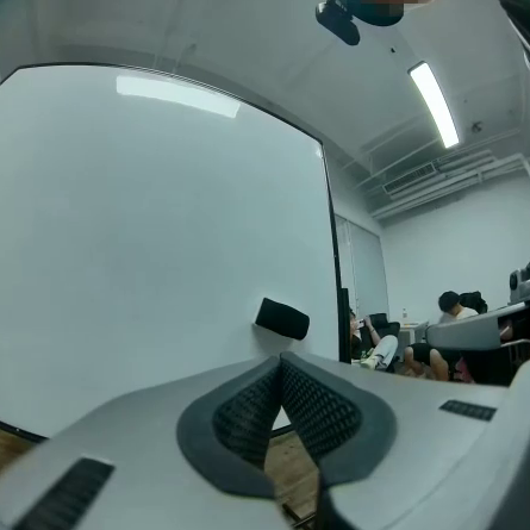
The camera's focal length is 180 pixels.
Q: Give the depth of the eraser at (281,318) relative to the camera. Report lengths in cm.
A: About 31.6 centimeters
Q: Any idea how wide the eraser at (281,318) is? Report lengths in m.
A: About 0.057 meters
